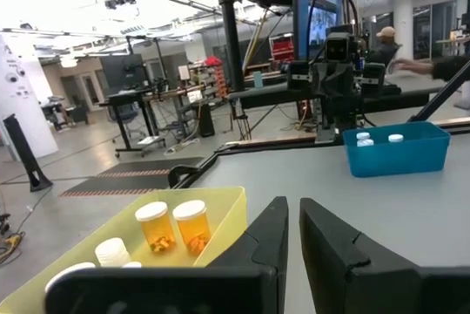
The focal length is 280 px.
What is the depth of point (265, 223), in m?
0.081
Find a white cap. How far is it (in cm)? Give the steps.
Pixel: (188, 210)
Edge pixels: (174, 217), (204, 202)
Size in the image = sqrt((204 - 174)^2 + (217 - 202)^2) = 34 px
Physical size ≈ 5.1 cm
Depth = focal length * physical size / size in the image = 280 * 5.1 / 34 = 42.0 cm
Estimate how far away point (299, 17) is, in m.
0.789
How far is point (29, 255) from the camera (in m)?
2.084
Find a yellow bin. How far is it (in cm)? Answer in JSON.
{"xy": [224, 200], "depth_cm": 48.9}
